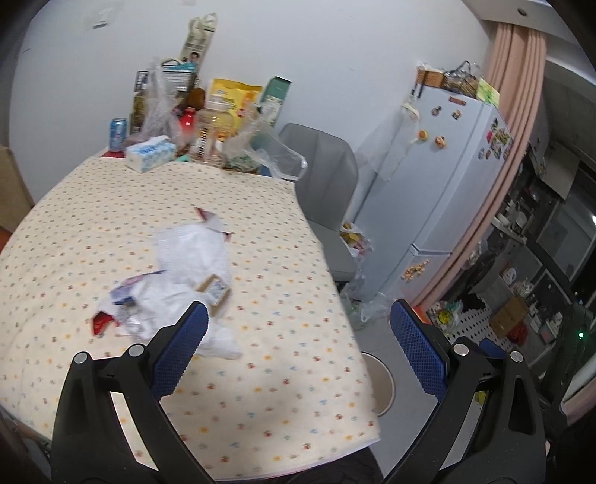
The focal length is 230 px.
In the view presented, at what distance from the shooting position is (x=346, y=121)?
1122 millimetres

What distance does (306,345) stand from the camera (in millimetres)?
291

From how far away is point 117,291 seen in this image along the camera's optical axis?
20.5 centimetres

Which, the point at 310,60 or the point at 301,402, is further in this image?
the point at 310,60

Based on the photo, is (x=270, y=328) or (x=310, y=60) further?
(x=310, y=60)

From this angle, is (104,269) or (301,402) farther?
(104,269)

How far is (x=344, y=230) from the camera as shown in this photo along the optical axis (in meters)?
1.401

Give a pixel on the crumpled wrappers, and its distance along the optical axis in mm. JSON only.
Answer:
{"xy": [178, 286], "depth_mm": 206}

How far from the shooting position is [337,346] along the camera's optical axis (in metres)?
0.304

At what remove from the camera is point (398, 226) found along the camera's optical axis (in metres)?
1.199

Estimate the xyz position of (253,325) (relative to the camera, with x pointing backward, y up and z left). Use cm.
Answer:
(-29.0, -11.8, 5.9)

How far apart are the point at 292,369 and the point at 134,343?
0.655 feet

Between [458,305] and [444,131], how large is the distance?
52.25 inches

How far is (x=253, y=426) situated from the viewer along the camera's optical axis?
7.08 inches

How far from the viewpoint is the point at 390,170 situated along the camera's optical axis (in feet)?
3.892

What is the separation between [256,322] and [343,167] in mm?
1003

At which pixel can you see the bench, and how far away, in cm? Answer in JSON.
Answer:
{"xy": [260, 390], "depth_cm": 21.9}

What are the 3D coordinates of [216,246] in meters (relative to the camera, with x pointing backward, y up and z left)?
(-0.291, -0.010, 0.107)

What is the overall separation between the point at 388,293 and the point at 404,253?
0.854 feet
